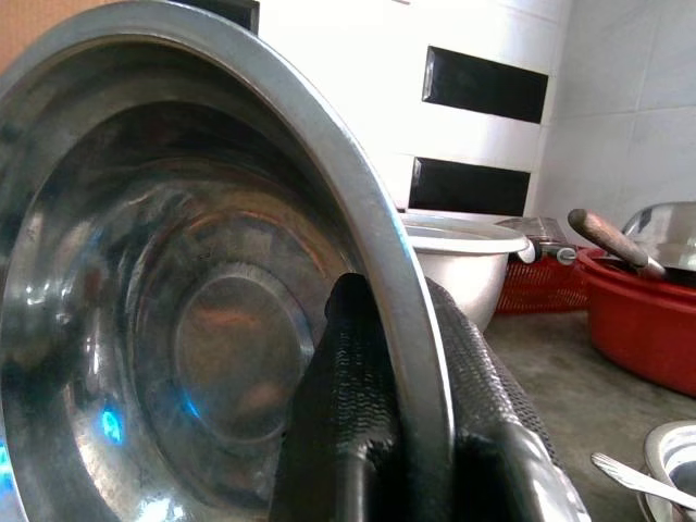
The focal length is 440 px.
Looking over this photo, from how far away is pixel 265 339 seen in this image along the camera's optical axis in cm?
12.4

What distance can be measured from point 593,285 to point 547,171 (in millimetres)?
477

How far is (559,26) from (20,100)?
980 millimetres

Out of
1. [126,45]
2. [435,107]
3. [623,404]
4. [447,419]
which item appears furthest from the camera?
[435,107]

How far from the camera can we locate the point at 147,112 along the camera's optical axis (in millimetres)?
104

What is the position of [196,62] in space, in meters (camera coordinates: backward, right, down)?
(-0.077, -0.027, -0.034)

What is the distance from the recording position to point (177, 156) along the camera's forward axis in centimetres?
11.8

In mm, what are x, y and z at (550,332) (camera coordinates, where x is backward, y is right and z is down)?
(-553, 254, 95)

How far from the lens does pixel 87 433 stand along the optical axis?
139 millimetres

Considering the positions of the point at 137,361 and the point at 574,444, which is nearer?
the point at 137,361

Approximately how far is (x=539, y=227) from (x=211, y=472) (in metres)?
0.729

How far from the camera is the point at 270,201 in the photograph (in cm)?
11.6

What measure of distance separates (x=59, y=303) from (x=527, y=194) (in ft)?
2.952

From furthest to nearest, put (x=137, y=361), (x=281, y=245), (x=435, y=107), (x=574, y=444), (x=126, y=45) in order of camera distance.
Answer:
(x=435, y=107), (x=574, y=444), (x=137, y=361), (x=281, y=245), (x=126, y=45)

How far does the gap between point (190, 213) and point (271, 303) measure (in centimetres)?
3.6

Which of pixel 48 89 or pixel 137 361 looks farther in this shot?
pixel 137 361

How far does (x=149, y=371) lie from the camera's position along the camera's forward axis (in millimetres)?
142

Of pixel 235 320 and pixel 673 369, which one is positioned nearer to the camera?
pixel 235 320

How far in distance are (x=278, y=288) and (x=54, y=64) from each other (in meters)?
0.070

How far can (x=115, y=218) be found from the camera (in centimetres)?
13.2

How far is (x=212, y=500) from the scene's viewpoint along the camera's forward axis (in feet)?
0.427

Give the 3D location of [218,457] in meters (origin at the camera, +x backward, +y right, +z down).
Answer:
(-0.132, -0.039, 0.060)

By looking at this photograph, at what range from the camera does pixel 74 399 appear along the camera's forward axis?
0.457 ft
